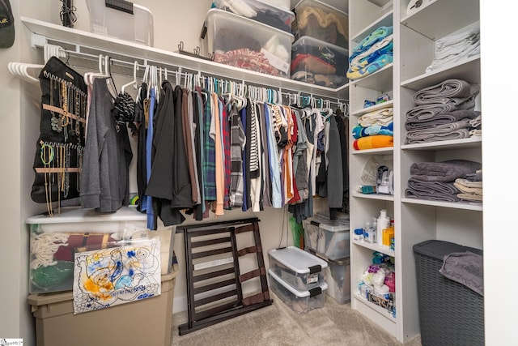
Give me the depth of the lidded plastic container near (x=248, y=43). Report lengths in m. Answer in a sentence.
Answer:
In camera coordinates, the lidded plastic container near (x=248, y=43) has a depth of 1.593 m.
At what distance from the camera does the surface at (x=514, y=141) appear? Report lengths in m. Answer in a sentence.
Answer:
The estimated depth of the surface at (x=514, y=141) from the camera is 0.793 m.
Estimate how far from the lens the surface at (x=517, y=131) is. Report lengths in m. Answer in a sentence.
Answer:
The camera depth at the surface at (x=517, y=131) is 0.787 m.
